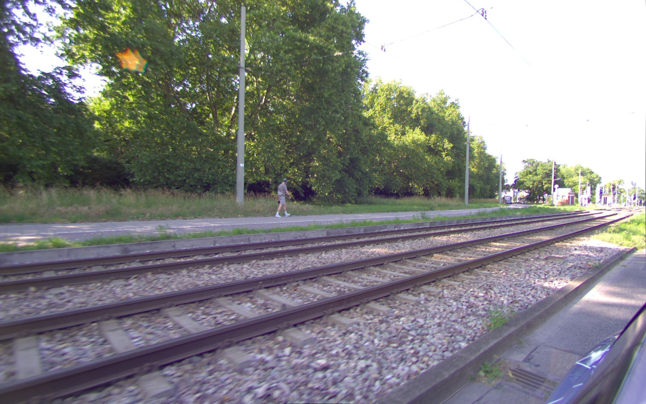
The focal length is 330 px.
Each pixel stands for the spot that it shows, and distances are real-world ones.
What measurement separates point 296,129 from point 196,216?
475 inches

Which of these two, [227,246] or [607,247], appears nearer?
[227,246]

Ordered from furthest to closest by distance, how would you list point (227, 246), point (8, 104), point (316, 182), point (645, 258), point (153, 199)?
1. point (316, 182)
2. point (8, 104)
3. point (153, 199)
4. point (645, 258)
5. point (227, 246)

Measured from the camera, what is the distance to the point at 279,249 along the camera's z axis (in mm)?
8311

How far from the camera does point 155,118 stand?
65.5ft

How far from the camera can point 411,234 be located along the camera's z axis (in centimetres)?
1246

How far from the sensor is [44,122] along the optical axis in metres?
16.9

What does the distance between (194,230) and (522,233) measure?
12181 millimetres

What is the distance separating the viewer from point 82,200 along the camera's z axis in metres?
13.2

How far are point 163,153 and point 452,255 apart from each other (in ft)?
62.5

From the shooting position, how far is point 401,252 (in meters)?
8.39

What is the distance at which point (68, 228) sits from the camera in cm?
921

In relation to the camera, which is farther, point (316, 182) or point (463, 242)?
point (316, 182)

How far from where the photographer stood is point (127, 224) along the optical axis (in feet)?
34.7

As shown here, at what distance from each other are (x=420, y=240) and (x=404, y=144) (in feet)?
139

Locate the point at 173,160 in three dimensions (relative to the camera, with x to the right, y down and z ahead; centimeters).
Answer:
(-918, -229, 2116)

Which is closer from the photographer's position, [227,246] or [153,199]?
[227,246]

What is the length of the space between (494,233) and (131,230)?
41.9 feet

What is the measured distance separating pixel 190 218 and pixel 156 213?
4.09ft

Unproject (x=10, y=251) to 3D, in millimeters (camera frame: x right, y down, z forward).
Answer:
(-5511, 921, 5970)

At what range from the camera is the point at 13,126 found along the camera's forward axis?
1520 centimetres

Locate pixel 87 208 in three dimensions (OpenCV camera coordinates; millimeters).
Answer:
(-8108, 349, 11702)

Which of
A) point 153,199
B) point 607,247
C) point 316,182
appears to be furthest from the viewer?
point 316,182
